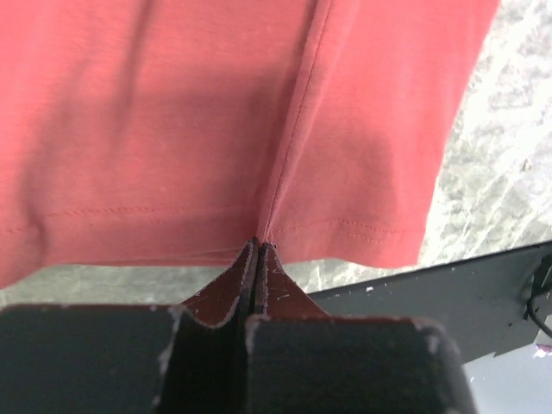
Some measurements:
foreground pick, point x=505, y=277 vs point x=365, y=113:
point x=365, y=113
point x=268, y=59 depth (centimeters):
13.6
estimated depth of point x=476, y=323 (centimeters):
29.7
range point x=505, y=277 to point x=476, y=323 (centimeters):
4.8
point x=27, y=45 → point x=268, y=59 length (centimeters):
8.2
